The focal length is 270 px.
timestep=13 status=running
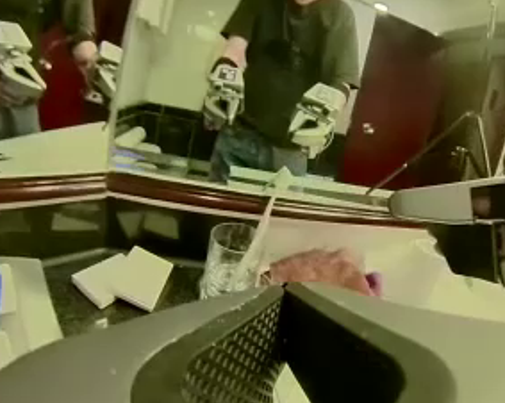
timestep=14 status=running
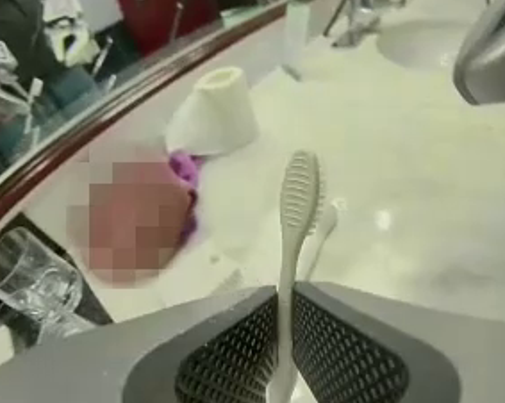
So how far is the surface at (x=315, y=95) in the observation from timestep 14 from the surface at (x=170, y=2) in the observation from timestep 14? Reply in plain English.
The surface at (x=315, y=95) in the observation from timestep 14 and the surface at (x=170, y=2) in the observation from timestep 14 sit about 162.3 centimetres from each other.
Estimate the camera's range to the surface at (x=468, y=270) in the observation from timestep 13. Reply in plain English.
Relative to the camera, the surface at (x=468, y=270) in the observation from timestep 13 sits at a depth of 20.5 centimetres.
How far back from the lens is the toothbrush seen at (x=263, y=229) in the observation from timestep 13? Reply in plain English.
The distance from the camera to the toothbrush seen at (x=263, y=229) in the observation from timestep 13 is 38.7 centimetres.
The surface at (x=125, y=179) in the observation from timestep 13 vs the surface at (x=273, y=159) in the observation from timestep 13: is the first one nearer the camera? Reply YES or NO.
YES.
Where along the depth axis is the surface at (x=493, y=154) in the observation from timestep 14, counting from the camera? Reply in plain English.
Relative to the camera, the surface at (x=493, y=154) in the observation from timestep 14 sits at a depth of 24.9 centimetres.
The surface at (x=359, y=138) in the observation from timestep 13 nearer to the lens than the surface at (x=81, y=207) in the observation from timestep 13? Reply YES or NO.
NO.
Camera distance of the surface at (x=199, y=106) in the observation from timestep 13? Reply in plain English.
Measured from the camera, the surface at (x=199, y=106) in the observation from timestep 13 is 165.8 centimetres away.
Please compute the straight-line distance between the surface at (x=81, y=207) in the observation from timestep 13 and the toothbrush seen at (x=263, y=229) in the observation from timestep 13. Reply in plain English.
The toothbrush seen at (x=263, y=229) in the observation from timestep 13 lies at a distance from the surface at (x=81, y=207) in the observation from timestep 13 of about 25.8 centimetres.
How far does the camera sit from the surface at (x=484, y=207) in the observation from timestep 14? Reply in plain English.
In camera coordinates, the surface at (x=484, y=207) in the observation from timestep 14 has a depth of 21.9 centimetres.
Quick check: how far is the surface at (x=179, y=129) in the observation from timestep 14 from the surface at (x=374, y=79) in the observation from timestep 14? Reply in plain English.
The surface at (x=374, y=79) in the observation from timestep 14 lies at a distance from the surface at (x=179, y=129) in the observation from timestep 14 of about 34.8 centimetres.
